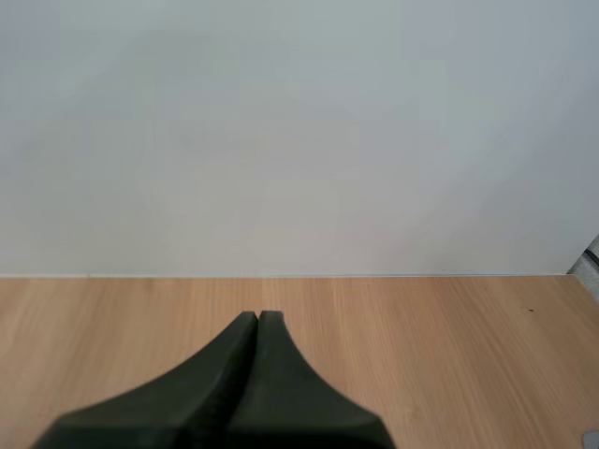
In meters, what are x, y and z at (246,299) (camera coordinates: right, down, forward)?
(-0.063, 0.082, 0.417)

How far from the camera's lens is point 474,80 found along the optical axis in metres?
0.305

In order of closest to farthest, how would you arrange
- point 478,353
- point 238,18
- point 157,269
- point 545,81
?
point 238,18, point 545,81, point 478,353, point 157,269

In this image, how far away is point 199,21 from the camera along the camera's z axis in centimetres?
26.1

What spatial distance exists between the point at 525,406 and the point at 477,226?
7.36 inches

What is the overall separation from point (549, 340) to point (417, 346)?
156 mm

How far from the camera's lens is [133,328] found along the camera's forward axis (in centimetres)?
37.8

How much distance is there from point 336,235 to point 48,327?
0.318 meters

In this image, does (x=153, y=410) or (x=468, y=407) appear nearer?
(x=153, y=410)

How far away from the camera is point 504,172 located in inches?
14.50

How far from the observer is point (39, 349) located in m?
0.353

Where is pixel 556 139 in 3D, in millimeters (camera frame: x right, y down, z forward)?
(247, -86, 348)

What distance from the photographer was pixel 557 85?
31.4 centimetres

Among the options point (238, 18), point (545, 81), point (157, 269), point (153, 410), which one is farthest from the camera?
point (157, 269)

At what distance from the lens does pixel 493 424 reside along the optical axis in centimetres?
32.9

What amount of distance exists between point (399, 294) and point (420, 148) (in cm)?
18.3

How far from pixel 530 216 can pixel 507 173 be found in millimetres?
77

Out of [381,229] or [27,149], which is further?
[381,229]

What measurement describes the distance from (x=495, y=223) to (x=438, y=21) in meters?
0.238

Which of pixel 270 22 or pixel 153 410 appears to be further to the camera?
pixel 270 22

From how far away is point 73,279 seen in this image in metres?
0.420

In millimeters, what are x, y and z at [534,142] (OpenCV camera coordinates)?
(226, -83, 348)

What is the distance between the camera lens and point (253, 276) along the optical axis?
1.450 ft
